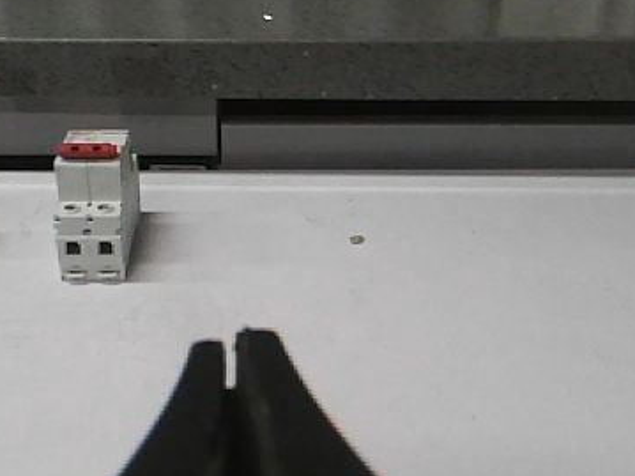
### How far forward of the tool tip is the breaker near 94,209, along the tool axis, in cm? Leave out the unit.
32.6

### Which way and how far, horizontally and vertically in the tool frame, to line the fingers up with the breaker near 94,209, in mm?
left 75, down 113

